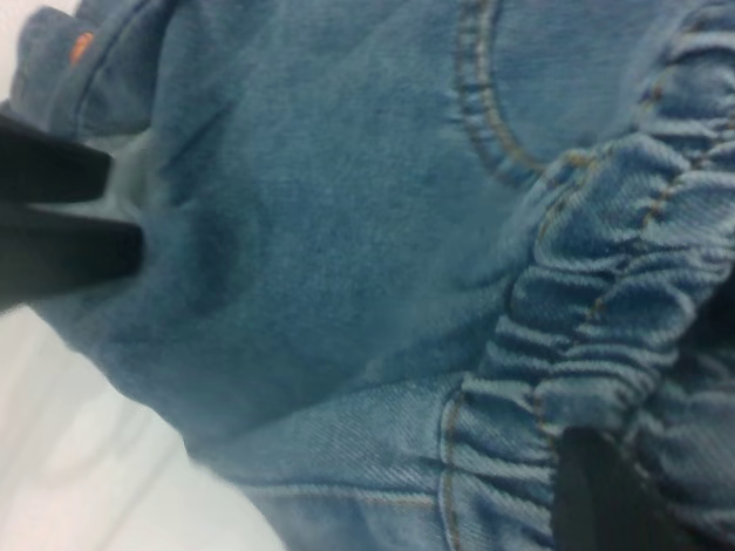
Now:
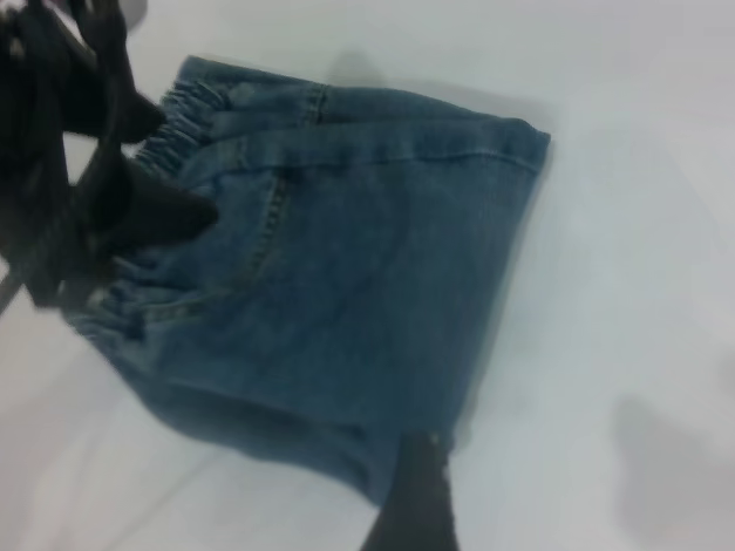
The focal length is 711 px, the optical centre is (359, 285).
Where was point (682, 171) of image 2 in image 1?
out of view
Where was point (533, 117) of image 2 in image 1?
out of view
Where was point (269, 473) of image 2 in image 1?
[210, 494]
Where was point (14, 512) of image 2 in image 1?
out of view
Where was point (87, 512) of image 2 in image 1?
out of view
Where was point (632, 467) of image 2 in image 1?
out of view
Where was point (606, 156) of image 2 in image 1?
out of view
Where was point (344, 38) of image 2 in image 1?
out of view
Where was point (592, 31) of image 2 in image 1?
out of view
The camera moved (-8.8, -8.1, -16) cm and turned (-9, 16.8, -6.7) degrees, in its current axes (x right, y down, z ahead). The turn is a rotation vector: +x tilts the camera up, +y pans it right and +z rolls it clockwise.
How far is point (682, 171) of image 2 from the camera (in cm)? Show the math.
Match in image 1: out of view, so can't triangulate
Depth by eye ≈ 34.2 cm
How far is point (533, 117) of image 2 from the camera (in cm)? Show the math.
Match in image 1: out of view, so can't triangulate
Depth by eye ≈ 37.4 cm
